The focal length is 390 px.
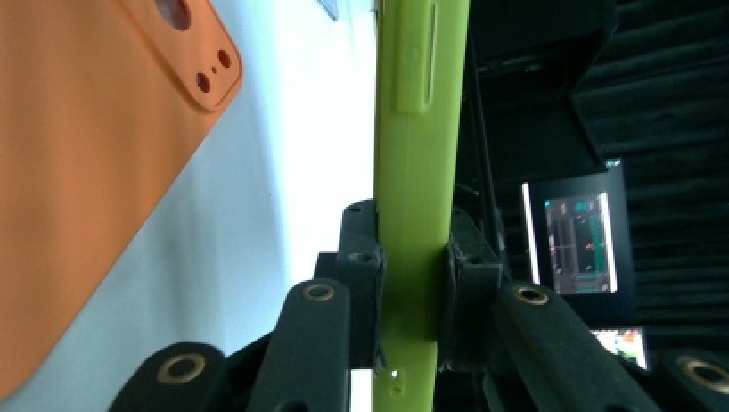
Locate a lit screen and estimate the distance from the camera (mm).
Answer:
(580, 245), 1317 mm

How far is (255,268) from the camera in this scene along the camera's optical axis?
7.37 inches

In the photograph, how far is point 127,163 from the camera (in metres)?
0.115

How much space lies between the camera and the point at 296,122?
0.802 feet

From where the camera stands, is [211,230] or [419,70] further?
[211,230]

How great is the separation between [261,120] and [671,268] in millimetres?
1629

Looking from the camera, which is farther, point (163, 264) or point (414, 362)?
point (163, 264)

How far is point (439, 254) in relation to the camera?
8.2 cm

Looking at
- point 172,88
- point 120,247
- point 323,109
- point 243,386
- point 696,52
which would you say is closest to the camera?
point 243,386

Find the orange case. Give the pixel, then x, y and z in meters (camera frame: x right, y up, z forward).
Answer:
[82, 168], at (-0.075, 0.010, 0.103)

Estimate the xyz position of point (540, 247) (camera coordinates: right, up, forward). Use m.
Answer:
(0.618, -0.144, 1.355)

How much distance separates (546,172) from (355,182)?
114.6cm

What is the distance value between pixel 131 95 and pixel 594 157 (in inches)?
55.57

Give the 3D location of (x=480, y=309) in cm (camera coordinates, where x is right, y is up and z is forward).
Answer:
(2.3, -2.0, 7.7)

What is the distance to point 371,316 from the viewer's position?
7.6 centimetres

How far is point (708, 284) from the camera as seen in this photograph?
1.322 metres

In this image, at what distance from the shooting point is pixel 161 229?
139 mm

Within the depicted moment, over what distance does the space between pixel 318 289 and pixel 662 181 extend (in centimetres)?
165.8

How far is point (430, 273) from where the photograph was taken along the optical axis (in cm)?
8.3
